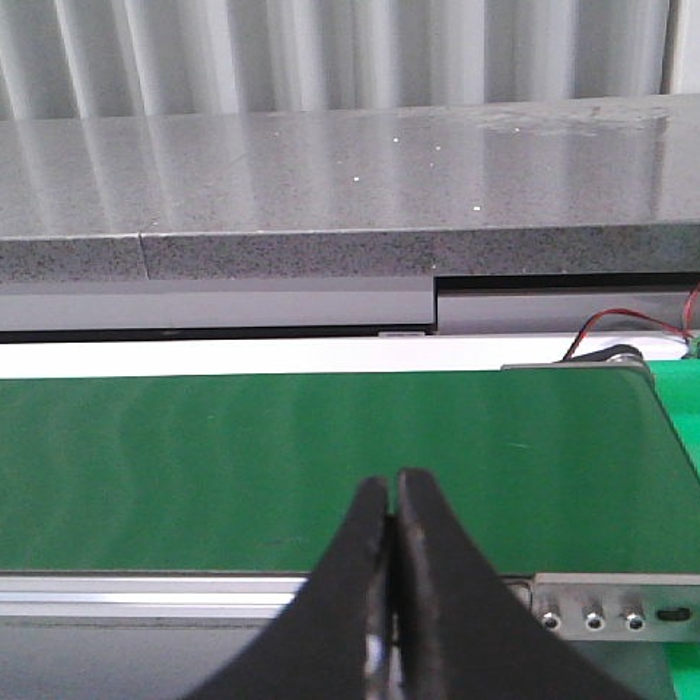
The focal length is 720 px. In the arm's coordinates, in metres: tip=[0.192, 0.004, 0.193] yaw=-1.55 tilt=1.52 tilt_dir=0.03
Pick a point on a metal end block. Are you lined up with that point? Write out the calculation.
Metal end block: at (636, 617)
Where the gripper would land if lowered vertically: below the picture
Error right in the picture ≈ 0.072 m
Error up in the picture ≈ 0.096 m
Picture right, in the arm's axes = (cos(yaw), sin(yaw)) = (cos(-1.55), sin(-1.55)) = (0.021, -1.000)
Picture up, in the arm's axes = (-sin(yaw), cos(yaw)) = (1.000, 0.021)
Move = error right · picture right + error up · picture up = 0.072 · (0.021, -1.000) + 0.096 · (1.000, 0.021) = (0.098, -0.070) m
New position = tip + move = (0.192, 0.004) + (0.098, -0.070) = (0.290, -0.066) m
Distance to move = √(0.098² + (-0.070)²) = 0.120 m
Lined up (within 0.02 m)? 0.120 ≥ 0.02, so no
